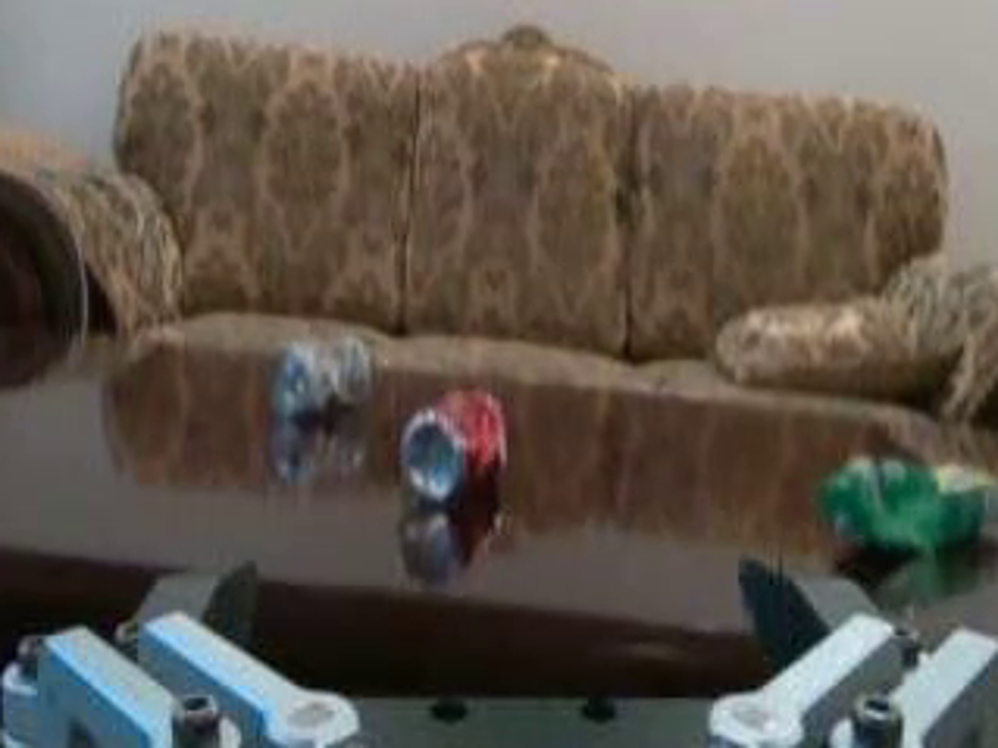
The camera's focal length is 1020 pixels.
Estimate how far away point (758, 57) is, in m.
2.766
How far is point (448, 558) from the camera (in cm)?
71.8
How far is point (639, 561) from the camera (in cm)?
75.2
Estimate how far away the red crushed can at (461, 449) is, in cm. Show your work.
Real size ≈ 8.7 cm
Edges: (402, 449), (505, 449)
Apparent size = 505 - 402 = 103 px
Distance = focal length * real size / apparent size = 1020 * 8.7 / 103 = 86.2 cm
